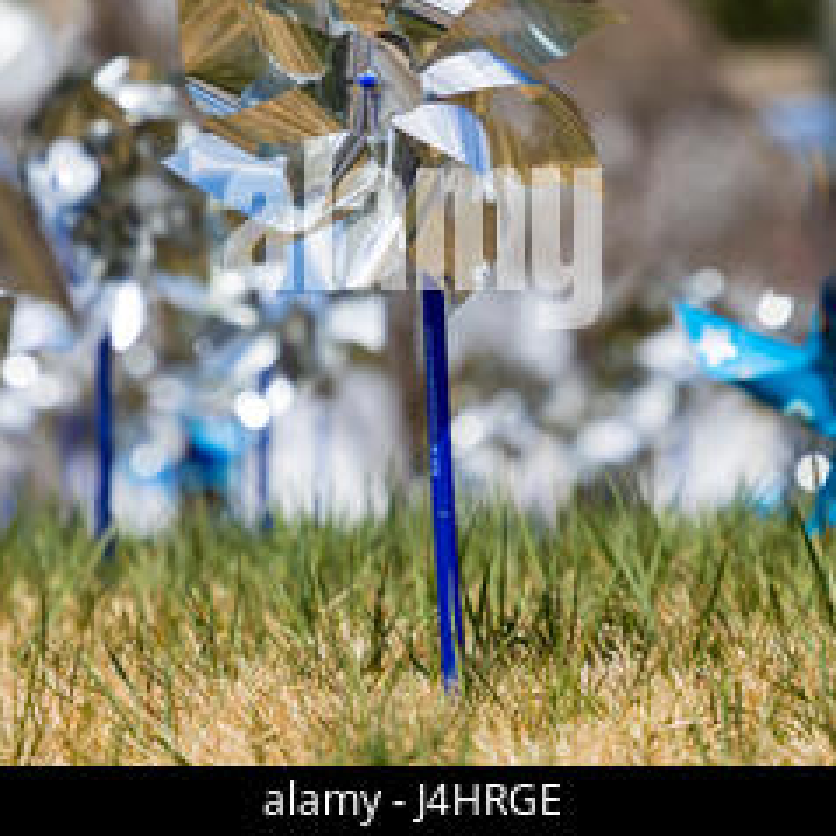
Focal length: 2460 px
width of the blue plastic stick at (442, 487)? No need to be exact. About 7 millimeters.
What's the range from the camera to the blue plastic stick at (442, 487)? No need to be exact. It's roughly 833 millimeters from the lens.
